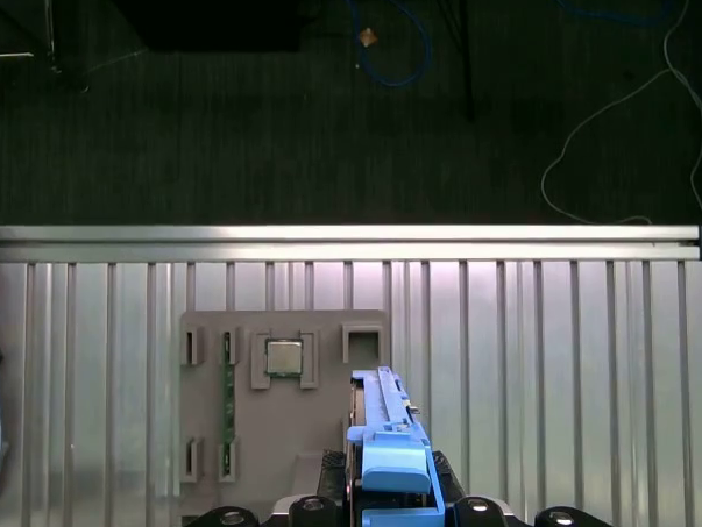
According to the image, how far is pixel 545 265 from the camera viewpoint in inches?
18.93

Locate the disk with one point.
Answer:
(383, 421)

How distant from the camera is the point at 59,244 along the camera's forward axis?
46.8cm

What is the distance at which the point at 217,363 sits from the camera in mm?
452

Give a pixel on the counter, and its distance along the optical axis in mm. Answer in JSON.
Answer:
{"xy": [546, 362], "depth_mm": 474}

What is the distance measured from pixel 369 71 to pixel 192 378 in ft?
3.62

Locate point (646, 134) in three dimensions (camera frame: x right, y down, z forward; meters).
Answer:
(0.876, -0.383, 1.342)

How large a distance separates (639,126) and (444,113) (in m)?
0.59

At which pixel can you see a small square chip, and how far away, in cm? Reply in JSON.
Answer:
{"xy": [284, 357], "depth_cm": 44.5}

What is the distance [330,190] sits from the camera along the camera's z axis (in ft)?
4.22

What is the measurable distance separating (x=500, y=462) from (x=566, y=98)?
3.966 ft

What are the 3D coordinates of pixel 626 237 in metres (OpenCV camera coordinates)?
(0.295, -0.027, 0.483)

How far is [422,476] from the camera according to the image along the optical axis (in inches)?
4.35

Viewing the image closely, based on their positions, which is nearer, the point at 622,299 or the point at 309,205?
the point at 622,299

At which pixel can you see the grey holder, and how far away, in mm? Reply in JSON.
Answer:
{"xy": [279, 421], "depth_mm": 451}

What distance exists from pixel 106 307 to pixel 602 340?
51.2cm

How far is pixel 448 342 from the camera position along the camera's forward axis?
1.546ft

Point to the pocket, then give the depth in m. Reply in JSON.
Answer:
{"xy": [362, 340], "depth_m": 0.459}

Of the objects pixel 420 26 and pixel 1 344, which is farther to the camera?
pixel 420 26

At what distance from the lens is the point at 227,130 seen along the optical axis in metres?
1.29

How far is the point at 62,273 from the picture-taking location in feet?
1.51
